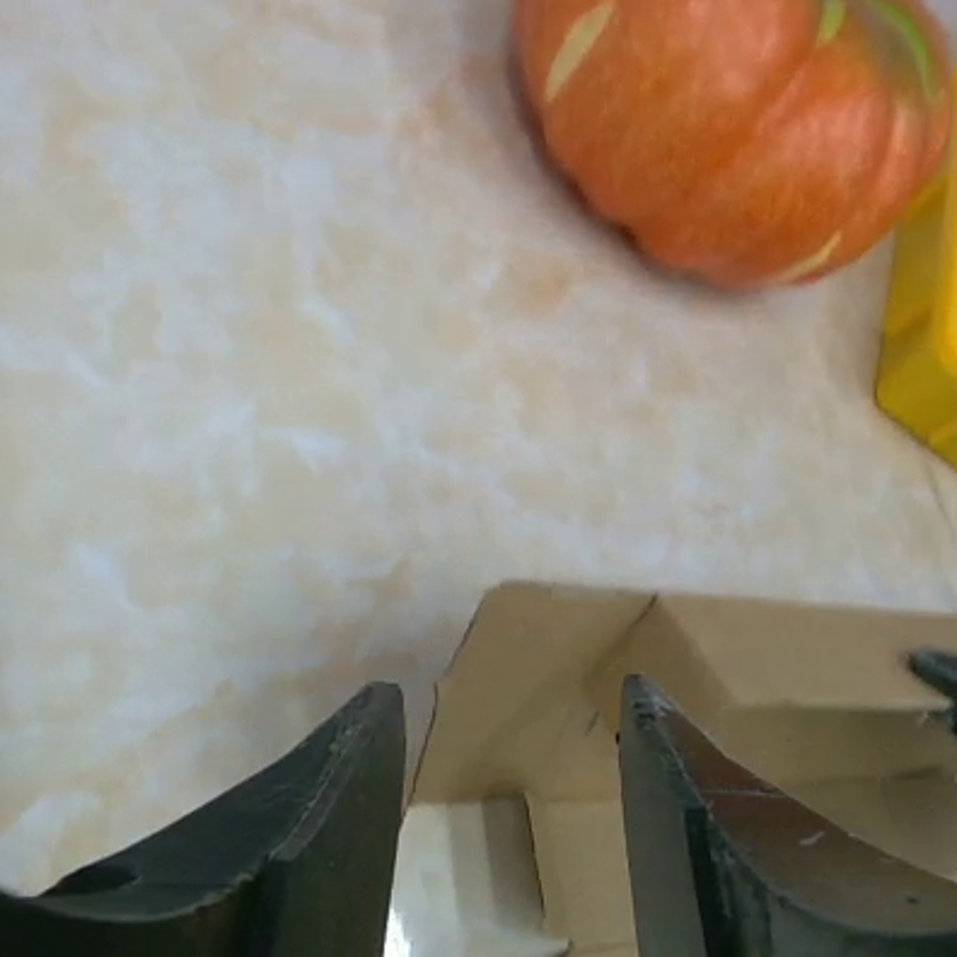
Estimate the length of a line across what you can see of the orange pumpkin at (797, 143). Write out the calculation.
Actual size ≈ 18.3 cm
Endpoints: (547, 143), (943, 143)
Apparent size = 943 − 547 = 396 px
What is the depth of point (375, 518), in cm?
34.0
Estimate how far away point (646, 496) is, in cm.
41.2
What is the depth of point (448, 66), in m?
0.454
